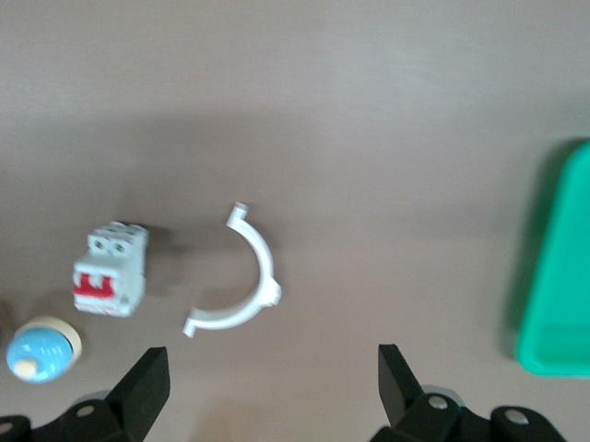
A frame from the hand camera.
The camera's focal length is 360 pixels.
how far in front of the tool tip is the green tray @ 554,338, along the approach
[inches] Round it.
9
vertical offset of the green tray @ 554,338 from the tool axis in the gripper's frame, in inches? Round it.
4 down
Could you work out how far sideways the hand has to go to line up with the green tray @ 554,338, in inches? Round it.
12 to the right
